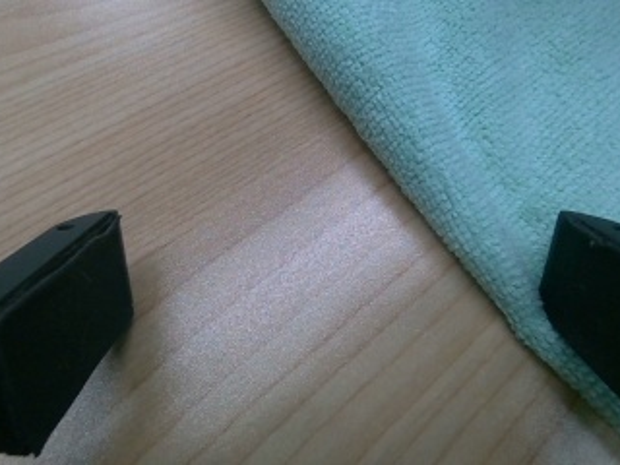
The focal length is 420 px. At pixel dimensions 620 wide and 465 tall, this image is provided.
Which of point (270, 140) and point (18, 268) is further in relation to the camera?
point (270, 140)

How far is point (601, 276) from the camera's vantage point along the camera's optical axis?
7.1 centimetres

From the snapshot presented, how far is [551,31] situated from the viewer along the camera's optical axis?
0.392 ft

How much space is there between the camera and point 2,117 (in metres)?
0.115

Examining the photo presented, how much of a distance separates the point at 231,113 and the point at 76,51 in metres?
0.053

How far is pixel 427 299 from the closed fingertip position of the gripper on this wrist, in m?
0.026

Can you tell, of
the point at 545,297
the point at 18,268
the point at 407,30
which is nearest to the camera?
the point at 18,268

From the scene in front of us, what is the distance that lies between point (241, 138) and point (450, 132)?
54 millimetres

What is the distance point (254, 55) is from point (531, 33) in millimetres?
80

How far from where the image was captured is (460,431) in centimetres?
8.7

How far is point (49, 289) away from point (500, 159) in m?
0.095

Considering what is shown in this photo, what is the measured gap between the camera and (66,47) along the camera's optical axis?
125 mm

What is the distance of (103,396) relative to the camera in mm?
88

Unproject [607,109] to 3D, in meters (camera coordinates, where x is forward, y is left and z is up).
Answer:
(0.107, -0.076, 0.032)

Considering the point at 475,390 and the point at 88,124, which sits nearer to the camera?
the point at 475,390

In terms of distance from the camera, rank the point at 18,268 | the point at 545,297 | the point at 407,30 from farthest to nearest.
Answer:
the point at 407,30, the point at 545,297, the point at 18,268

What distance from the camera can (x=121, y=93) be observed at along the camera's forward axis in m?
0.119

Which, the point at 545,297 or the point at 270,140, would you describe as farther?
the point at 270,140

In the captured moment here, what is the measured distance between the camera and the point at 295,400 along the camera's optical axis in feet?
0.291

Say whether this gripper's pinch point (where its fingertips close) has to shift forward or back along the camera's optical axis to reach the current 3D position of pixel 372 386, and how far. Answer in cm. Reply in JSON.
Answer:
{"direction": "back", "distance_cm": 2.1}

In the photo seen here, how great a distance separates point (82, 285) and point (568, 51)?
0.437 feet

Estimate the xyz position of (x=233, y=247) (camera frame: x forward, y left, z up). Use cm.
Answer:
(10.2, 1.9, -0.4)

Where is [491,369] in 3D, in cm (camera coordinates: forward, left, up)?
(9.2, -4.0, -3.0)

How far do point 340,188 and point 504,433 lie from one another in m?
0.066

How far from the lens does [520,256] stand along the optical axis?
8.9 cm

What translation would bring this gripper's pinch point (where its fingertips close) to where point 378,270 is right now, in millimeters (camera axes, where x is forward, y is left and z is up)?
(-11, -7, -7)

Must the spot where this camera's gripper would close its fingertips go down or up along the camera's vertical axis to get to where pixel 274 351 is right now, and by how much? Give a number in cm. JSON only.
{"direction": "down", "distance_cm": 2.4}
